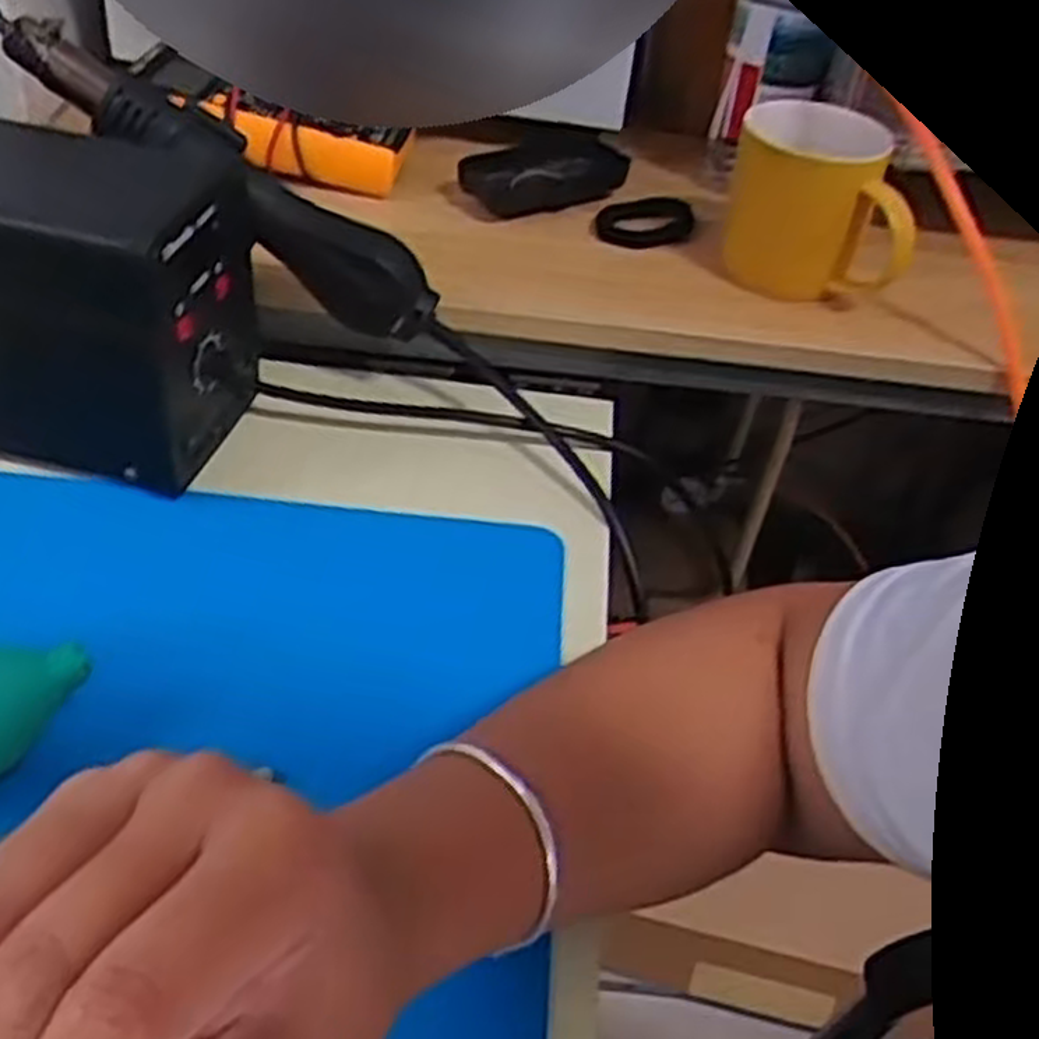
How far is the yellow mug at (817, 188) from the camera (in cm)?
64.2
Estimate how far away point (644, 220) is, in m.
0.696
